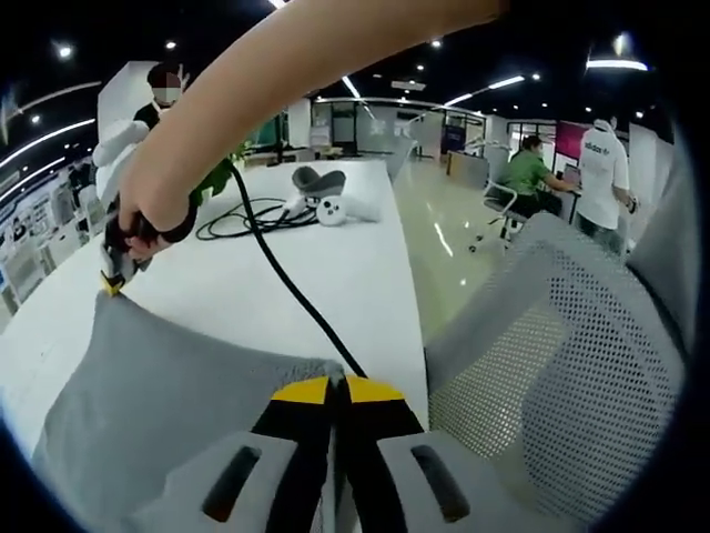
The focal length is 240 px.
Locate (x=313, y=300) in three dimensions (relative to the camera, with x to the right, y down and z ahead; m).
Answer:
(-0.045, 0.039, 0.291)

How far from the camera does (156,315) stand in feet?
0.802

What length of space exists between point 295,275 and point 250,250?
0.426 feet

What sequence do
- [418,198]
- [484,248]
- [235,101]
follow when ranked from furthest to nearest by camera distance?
[418,198], [484,248], [235,101]

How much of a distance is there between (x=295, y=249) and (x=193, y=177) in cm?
30.3

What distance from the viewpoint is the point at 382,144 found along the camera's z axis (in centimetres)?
525.2

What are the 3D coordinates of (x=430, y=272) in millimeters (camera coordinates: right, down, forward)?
(633, 24, 1751)

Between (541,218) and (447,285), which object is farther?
(447,285)

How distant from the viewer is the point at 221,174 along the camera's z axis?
48.7 centimetres

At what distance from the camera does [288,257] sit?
1.250 feet

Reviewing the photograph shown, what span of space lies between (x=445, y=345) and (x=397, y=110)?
6296 millimetres

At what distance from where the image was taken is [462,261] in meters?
1.859

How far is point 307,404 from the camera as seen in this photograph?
0.080m

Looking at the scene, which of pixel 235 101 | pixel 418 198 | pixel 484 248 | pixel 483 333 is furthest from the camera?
pixel 418 198

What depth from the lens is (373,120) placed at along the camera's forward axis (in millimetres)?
4991

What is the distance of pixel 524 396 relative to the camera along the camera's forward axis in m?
0.110

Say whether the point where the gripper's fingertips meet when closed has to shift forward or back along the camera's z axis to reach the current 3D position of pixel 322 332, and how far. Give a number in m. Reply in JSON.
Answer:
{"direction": "forward", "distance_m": 0.122}

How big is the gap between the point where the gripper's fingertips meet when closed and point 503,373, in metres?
0.120

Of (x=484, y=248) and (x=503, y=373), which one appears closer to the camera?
(x=503, y=373)

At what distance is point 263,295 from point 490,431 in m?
0.293

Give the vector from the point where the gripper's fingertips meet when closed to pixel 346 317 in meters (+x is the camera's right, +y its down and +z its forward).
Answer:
(-0.001, 0.004, 0.143)

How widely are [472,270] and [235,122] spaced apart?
196.0 centimetres

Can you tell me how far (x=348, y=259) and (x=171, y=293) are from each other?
0.295 metres

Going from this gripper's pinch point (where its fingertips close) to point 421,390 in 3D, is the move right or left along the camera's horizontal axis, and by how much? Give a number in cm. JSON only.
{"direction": "right", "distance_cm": 6.7}

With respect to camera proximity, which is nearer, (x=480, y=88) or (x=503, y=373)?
(x=503, y=373)

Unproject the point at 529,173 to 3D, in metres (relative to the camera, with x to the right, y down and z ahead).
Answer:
(1.540, -0.815, 1.439)

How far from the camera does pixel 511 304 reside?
147mm
